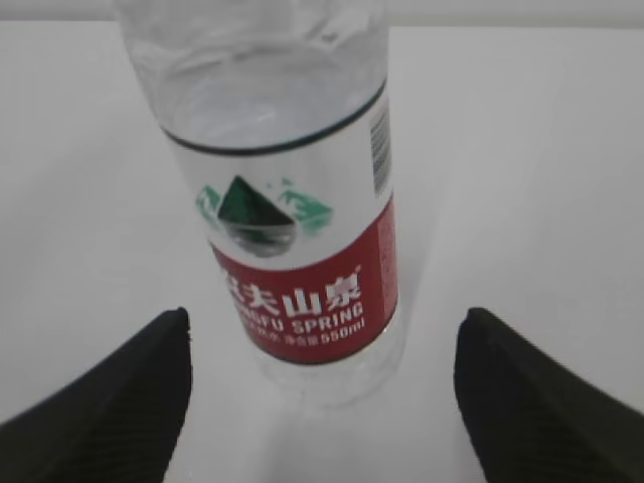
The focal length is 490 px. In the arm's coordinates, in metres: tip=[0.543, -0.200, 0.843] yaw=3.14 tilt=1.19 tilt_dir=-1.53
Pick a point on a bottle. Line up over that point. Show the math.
Bottle: at (265, 91)
Spot straight below the gripper: (343, 455)
Gap right in the image: about -0.007 m
Gap up in the image: about 0.032 m
Image right, in the arm's axes = (cos(yaw), sin(yaw)) = (cos(3.14), sin(3.14)) = (-1.000, 0.002)
Image up, in the arm's axes = (-sin(yaw), cos(yaw)) = (-0.002, -1.000)
Move = gap right * image right + gap up * image up = -0.007 * (-1.000, 0.002) + 0.032 * (-0.002, -1.000) = (0.007, -0.032) m
New position = tip + move = (0.543, -0.200) + (0.007, -0.032) = (0.550, -0.232) m
Distance to move = sqrt(0.007^2 + (-0.032)^2) = 0.033 m
Already lined up (within 0.02 m)? 0.033 >= 0.02, so no
